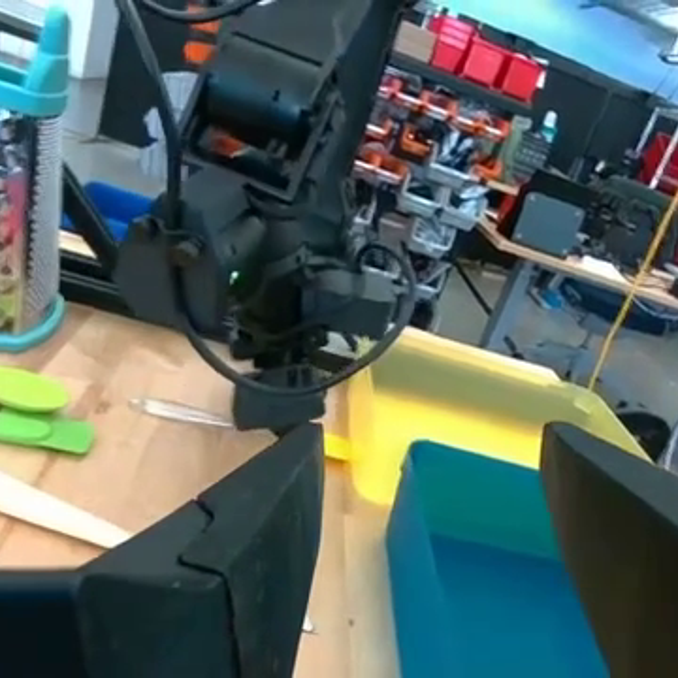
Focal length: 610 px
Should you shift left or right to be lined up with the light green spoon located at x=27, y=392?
left
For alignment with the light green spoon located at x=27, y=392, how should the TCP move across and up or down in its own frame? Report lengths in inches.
9.5 in to the left and 4.6 in down
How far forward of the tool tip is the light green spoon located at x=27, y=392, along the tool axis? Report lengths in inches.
10.7 in
